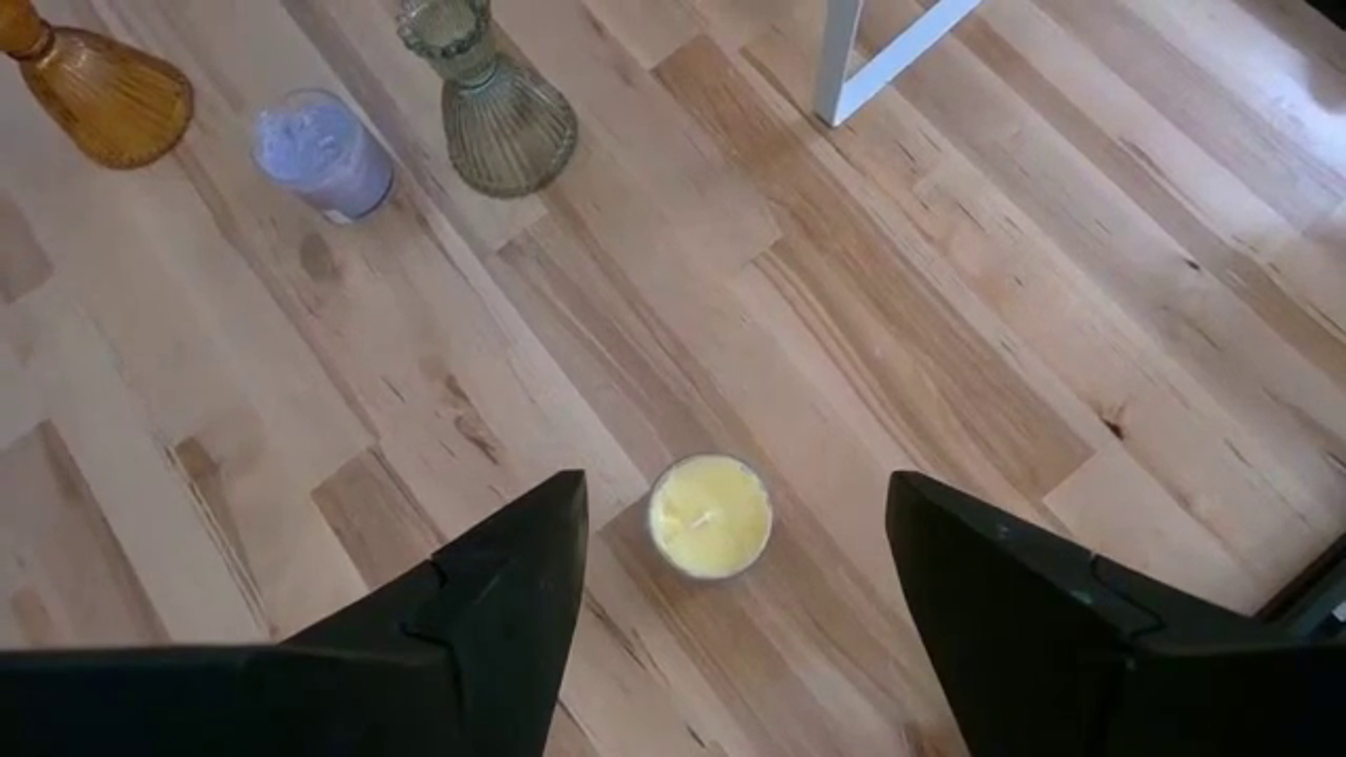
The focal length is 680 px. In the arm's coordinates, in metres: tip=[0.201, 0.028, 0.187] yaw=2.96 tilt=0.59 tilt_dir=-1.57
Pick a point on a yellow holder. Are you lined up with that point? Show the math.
Yellow holder: pixel (709, 516)
Going straight down, the gripper lands at: (765, 520)
Error right in the picture ≈ -0.023 m
Error up in the picture ≈ 0.002 m
Picture right, in the arm's axes = (cos(yaw), sin(yaw)) = (cos(2.96), sin(2.96)) = (-0.984, 0.181)
Picture up, in the arm's axes = (-sin(yaw), cos(yaw)) = (-0.181, -0.984)
Move = error right × picture right + error up × picture up = -0.023 × (-0.984, 0.181) + 0.002 × (-0.181, -0.984) = (0.022, -0.006) m
New position = tip + move = (0.201, 0.028) + (0.022, -0.006) = (0.223, 0.022) m
Distance to move = √(0.022² + (-0.006)²) = 0.023 m
Lined up (within 0.02 m)? 0.023 ≥ 0.02, so no
